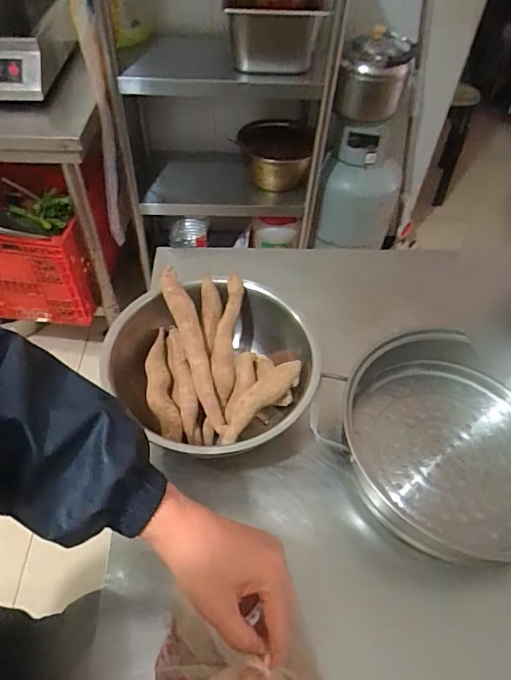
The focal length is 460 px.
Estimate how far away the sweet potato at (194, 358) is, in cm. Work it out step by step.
Edge pixels: (168, 269), (223, 431)
Actual size ≈ 20.6 cm
Size in pixels = √((223 - 168)² + (431 - 269)²) = 171 px
Distance = focal length · actual size / size in pixels = 460 · 20.6 / 171 = 55.4 cm
